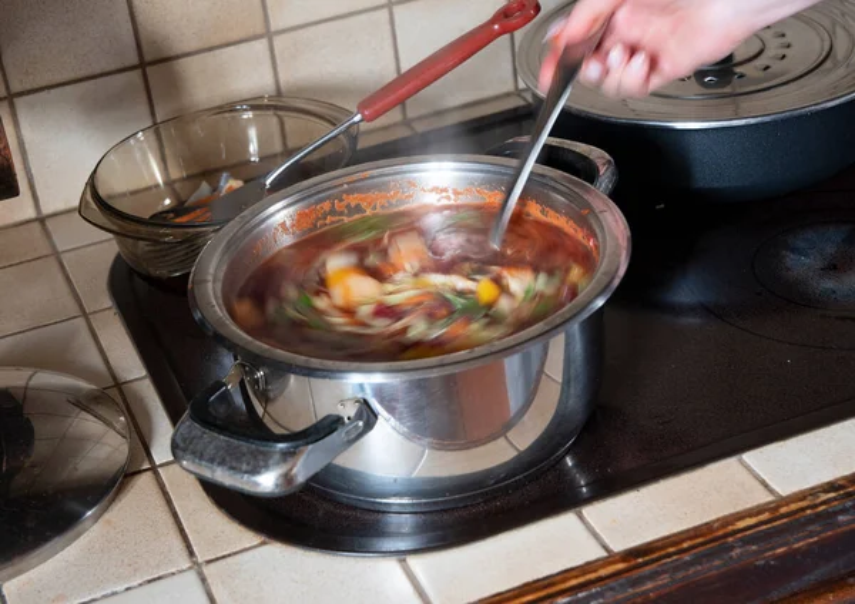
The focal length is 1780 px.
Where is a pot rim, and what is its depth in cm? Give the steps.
Position in the image: (406, 368)
Endpoints: (188, 295), (629, 248)
Apparent size = √((629 − 188)² + (295 − 248)²) = 443 px
True size ≈ 23.7 cm
Distance = focal length × true size ÷ apparent size = 1780 × 23.7 ÷ 443 = 95.2 cm
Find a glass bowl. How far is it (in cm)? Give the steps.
Position in the image: (201, 165)
Endpoints: (90, 222), (344, 108)
Apparent size = √((344 − 90)² + (222 − 108)²) = 278 px
True size ≈ 20.1 cm
Distance = focal length × true size ÷ apparent size = 1780 × 20.1 ÷ 278 = 128.7 cm
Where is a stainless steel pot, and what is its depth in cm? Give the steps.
Position in the image: (412, 398)
Endpoints: (173, 449), (626, 265)
Apparent size = √((626 − 173)² + (449 − 265)²) = 489 px
True size ≈ 25.9 cm
Distance = focal length × true size ÷ apparent size = 1780 × 25.9 ÷ 489 = 94.3 cm
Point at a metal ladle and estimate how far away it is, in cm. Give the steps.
Position in the image: (545, 126)
Endpoints: (490, 242), (604, 23)
Apparent size = √((604 − 490)² + (242 − 23)²) = 247 px
True size ≈ 14.5 cm
Distance = focal length × true size ÷ apparent size = 1780 × 14.5 ÷ 247 = 104.5 cm
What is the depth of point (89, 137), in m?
1.31
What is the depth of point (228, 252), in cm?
102.2
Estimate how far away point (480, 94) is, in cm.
143.4
